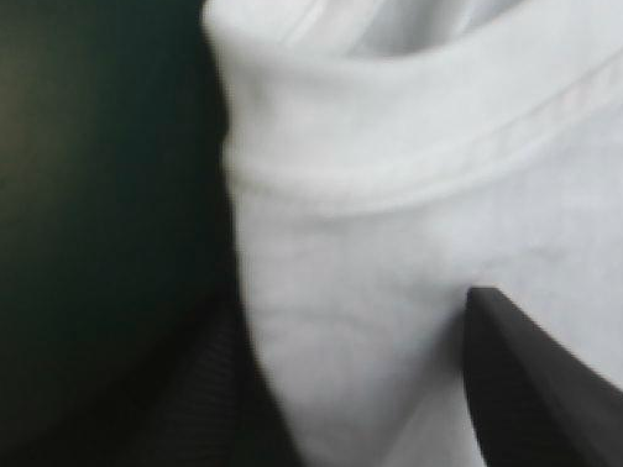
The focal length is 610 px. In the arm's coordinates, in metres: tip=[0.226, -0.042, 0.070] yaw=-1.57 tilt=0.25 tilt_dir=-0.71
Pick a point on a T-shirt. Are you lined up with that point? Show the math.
T-shirt: at (470, 158)
Where the gripper would land: (356, 332)
Error right in the image ≈ 0.023 m
Error up in the image ≈ 0.033 m
Image right, in the arm's axes = (cos(yaw), sin(yaw)) = (cos(-1.57), sin(-1.57)) = (0.001, -1.000)
Image up, in the arm's axes = (-sin(yaw), cos(yaw)) = (1.000, 0.001)
Move = error right × image right + error up × image up = 0.023 × (0.001, -1.000) + 0.033 × (1.000, 0.001) = (0.033, -0.023) m
Goal = tip + move = (0.226, -0.042) + (0.033, -0.023) = (0.259, -0.065) m
Distance to move = √(0.033² + (-0.023)²) = 0.040 m
Lined up (within 0.02 m)? 0.040 ≥ 0.02, so no
